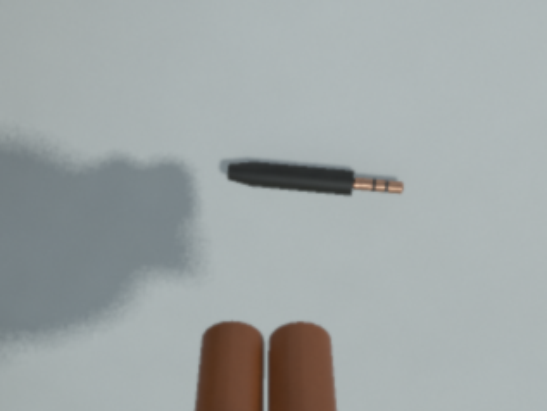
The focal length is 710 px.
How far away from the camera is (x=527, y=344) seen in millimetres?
226

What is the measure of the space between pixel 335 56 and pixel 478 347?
0.107 m

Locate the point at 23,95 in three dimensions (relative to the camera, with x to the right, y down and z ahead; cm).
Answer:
(-7.1, -3.1, 20.4)

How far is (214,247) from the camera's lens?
22.2 cm

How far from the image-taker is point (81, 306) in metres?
0.241

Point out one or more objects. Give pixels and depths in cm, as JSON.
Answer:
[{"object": "plug", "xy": [306, 178], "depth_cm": 19.9}]

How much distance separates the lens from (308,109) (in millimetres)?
196

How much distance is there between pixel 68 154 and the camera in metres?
0.212

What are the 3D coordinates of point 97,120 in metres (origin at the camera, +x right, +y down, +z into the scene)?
(-0.050, -0.024, 0.205)

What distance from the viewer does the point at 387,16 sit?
182 millimetres

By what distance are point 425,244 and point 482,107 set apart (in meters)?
0.044

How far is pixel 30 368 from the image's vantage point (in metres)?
0.258

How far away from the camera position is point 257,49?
0.190m
